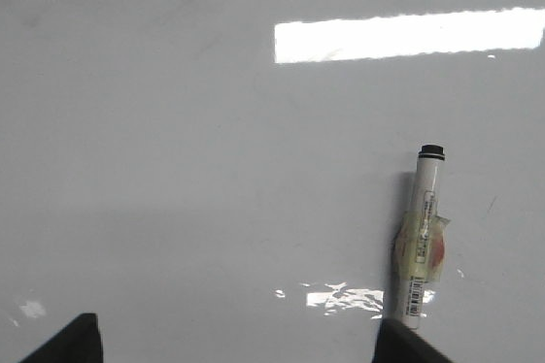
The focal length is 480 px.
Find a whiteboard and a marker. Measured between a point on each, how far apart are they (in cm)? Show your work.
Whiteboard: pixel (178, 184), depth ≈ 32.1 cm
Marker: pixel (418, 254), depth ≈ 28.8 cm
Offset across the image ≈ 15.4 cm
Depth offset = 32.1 − 28.8 = 3.3 cm
Distance = √(offset across the image² + depth offset²) = √(15.4² + 3.3²) = 15.7 cm
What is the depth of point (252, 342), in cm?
31.0
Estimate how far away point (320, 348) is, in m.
0.308
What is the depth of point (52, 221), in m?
0.319
